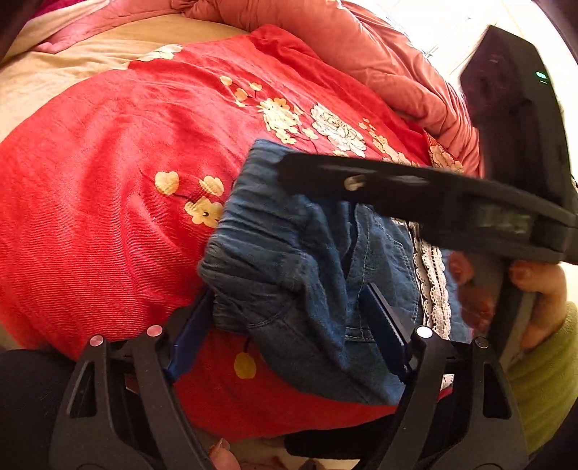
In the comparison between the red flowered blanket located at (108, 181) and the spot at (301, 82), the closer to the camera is the red flowered blanket located at (108, 181).
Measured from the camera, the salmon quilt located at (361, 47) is 42.1 centimetres away.
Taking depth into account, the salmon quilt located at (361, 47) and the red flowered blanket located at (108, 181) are 64.1 centimetres apart.
